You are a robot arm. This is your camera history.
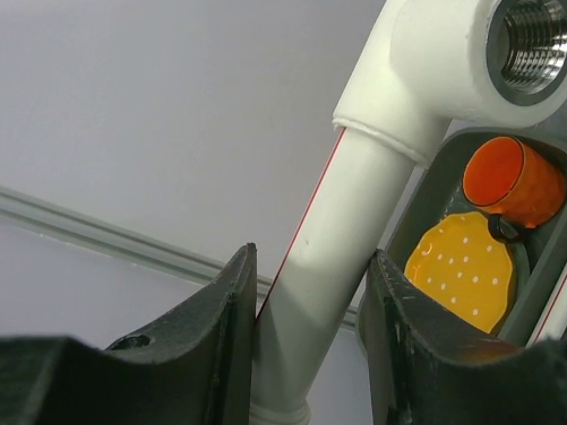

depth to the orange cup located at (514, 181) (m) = 0.45
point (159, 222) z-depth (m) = 0.64
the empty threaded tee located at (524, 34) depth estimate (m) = 0.10
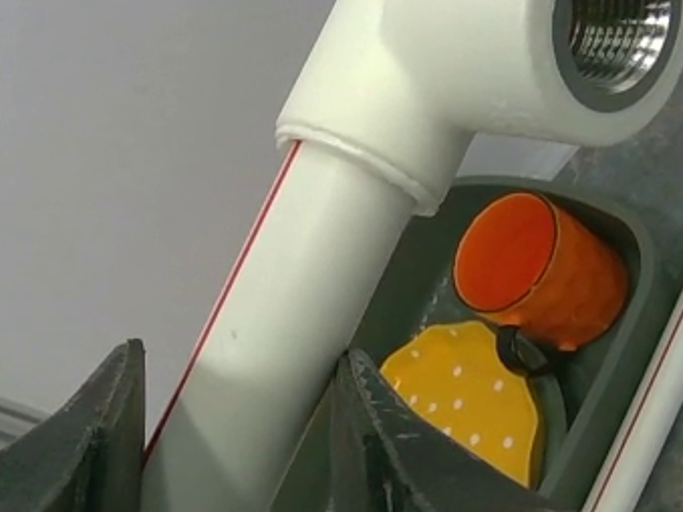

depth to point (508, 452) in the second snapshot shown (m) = 0.54
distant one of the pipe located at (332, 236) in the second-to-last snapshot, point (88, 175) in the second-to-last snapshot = point (88, 175) in the second-to-last snapshot
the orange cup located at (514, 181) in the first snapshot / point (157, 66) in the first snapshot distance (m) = 0.42
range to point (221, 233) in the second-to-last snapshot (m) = 0.66
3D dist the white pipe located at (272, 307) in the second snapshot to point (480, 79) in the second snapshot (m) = 0.05
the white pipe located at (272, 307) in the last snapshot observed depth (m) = 0.13
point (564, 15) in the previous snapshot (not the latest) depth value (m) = 0.10
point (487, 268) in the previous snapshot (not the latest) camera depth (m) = 0.51
